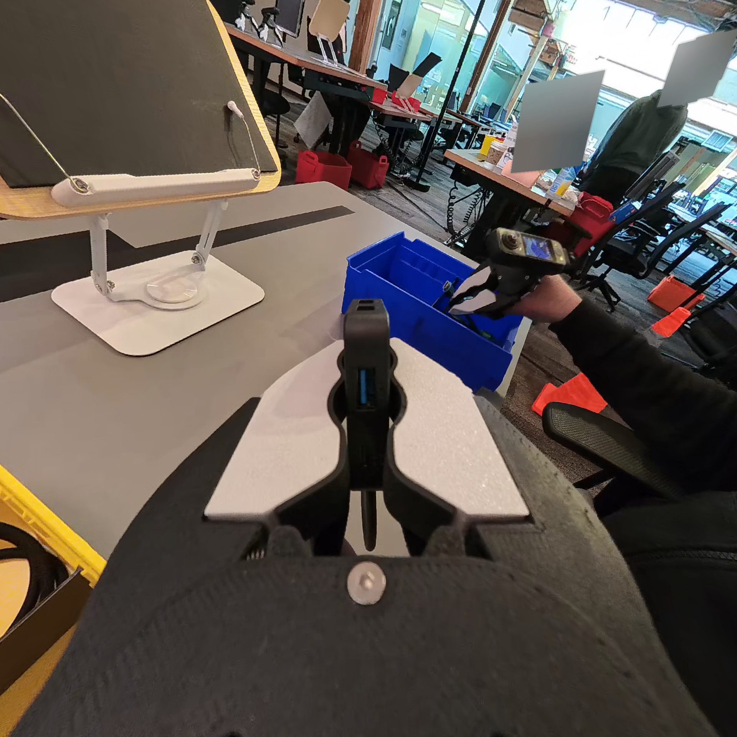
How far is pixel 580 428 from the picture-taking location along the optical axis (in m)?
0.408

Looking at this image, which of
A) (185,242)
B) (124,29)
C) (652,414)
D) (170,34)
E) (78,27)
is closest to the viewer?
(78,27)

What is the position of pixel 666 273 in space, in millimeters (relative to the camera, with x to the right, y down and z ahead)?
(4641, -1477, 4809)

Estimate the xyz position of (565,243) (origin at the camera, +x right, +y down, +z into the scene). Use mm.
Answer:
(1306, -829, 2044)

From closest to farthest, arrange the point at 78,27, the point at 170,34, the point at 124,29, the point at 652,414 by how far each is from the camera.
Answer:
the point at 78,27
the point at 124,29
the point at 170,34
the point at 652,414

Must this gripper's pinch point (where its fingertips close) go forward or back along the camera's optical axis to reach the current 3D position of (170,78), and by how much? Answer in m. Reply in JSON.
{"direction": "forward", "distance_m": 0.191}

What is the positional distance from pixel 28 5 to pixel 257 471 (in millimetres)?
448

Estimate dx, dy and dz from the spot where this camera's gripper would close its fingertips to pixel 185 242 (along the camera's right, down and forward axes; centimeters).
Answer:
(-32.7, -21.6, 40.9)

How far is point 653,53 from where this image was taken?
4.633 metres

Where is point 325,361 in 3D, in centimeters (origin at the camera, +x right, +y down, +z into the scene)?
(-1.5, -0.3, 11.0)

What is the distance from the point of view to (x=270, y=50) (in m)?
1.839

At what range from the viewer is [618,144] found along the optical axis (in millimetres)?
1949

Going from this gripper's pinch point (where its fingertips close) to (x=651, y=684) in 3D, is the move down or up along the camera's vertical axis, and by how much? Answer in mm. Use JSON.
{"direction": "down", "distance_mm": 53}

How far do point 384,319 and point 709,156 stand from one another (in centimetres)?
760.1

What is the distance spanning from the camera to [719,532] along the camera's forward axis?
0.248 m

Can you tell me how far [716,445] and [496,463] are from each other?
1.624 ft

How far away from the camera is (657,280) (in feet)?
14.766

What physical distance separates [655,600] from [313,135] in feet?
13.708

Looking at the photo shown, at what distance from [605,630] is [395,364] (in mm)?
79

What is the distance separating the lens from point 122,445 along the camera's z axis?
0.297 metres

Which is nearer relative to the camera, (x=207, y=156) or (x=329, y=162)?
(x=207, y=156)

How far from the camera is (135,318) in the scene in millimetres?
400

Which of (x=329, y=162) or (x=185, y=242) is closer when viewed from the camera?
(x=185, y=242)

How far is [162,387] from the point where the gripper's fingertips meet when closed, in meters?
0.314

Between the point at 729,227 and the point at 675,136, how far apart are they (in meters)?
3.648

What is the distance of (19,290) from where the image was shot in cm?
38.1

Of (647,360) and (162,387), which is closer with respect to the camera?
(162,387)
